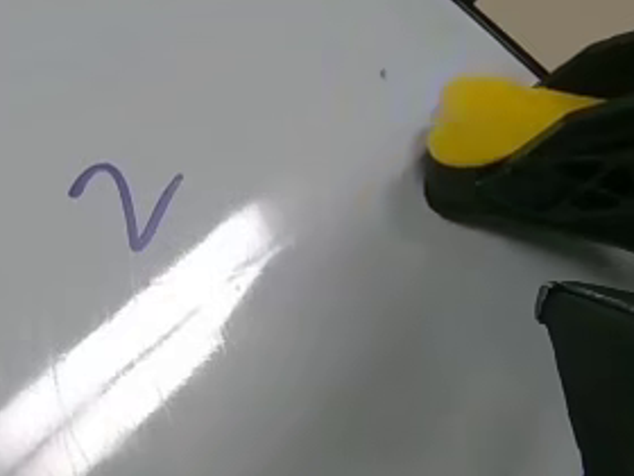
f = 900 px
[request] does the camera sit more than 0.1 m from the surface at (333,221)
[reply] yes
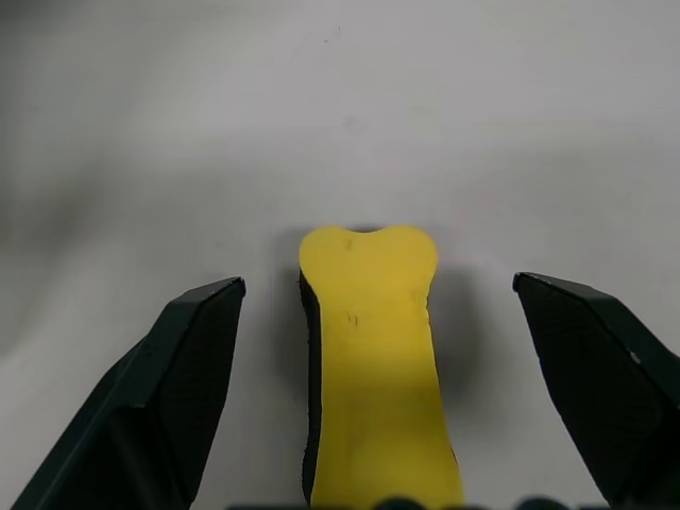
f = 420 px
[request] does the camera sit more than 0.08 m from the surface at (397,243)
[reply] yes
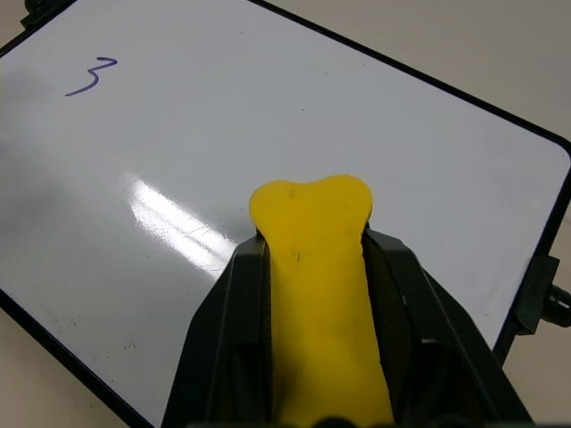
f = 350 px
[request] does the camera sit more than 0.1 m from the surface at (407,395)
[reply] no
